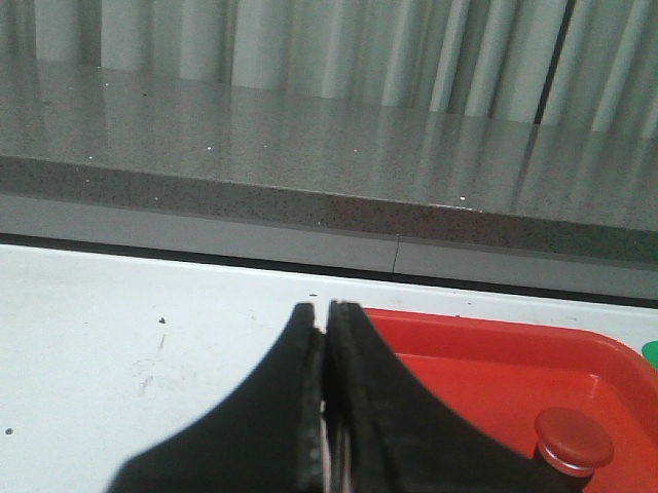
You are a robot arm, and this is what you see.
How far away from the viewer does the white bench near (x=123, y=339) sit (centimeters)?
41.2 cm
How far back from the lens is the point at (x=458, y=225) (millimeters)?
536 mm
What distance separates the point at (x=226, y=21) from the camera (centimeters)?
108.8 cm
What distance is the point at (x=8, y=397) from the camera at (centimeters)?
34.1 cm
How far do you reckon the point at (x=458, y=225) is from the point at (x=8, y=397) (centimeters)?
41.9 cm
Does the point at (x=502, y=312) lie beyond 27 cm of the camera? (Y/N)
Y
